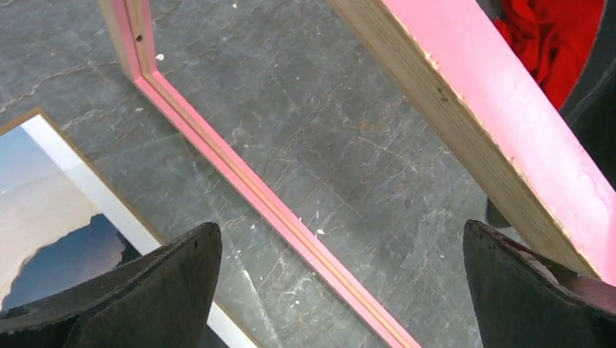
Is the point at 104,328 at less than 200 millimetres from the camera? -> Yes
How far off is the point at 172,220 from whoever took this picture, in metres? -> It's about 0.375 metres away.
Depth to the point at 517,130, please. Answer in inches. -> The camera is 4.1 inches from the point at 517,130.
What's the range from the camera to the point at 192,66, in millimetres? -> 410 millimetres, roughly.
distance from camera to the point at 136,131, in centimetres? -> Somewhere near 37.8 centimetres.
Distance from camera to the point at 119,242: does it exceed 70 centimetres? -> No
